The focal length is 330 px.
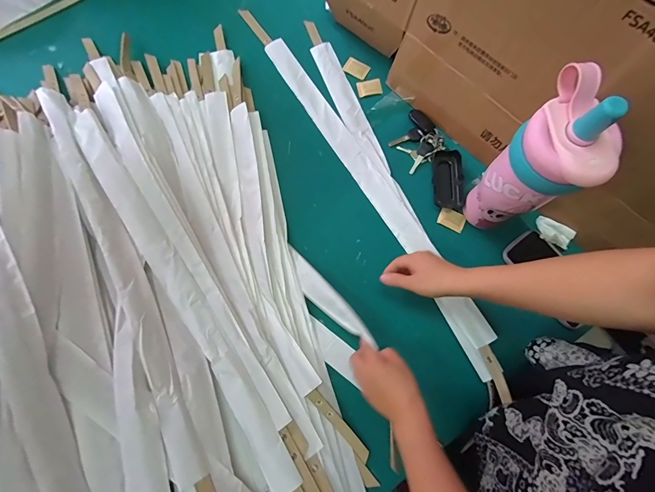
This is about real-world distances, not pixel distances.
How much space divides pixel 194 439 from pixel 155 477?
0.054 metres

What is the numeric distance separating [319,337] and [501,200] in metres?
0.361

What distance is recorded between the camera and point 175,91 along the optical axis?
684 millimetres

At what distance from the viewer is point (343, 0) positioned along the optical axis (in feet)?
2.153

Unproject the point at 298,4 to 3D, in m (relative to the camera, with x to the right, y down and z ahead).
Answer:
(-0.066, -0.549, 0.761)

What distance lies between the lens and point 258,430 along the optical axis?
494 millimetres

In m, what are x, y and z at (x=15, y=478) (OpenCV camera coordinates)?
(-0.315, 0.234, 0.337)

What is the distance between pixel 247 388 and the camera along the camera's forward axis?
50.4 centimetres

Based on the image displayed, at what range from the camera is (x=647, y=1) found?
37.2 cm

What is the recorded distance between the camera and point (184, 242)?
543mm

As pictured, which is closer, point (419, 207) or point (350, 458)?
point (350, 458)

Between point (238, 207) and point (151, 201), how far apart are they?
0.466ft

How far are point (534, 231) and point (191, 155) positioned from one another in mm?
643

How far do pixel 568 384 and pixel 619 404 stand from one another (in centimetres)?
6.2

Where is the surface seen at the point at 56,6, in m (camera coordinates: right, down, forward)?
(-0.658, -0.583, 0.814)

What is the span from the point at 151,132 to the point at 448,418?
0.719 m

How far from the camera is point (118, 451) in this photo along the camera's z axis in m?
0.397

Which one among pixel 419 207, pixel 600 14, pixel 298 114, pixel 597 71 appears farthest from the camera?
pixel 298 114

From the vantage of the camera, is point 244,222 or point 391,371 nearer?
point 391,371

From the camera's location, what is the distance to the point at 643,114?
0.437 meters

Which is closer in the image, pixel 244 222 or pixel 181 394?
pixel 181 394

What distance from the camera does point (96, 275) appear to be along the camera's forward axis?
1.575 feet

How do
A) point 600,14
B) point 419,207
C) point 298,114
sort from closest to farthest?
point 600,14 < point 419,207 < point 298,114
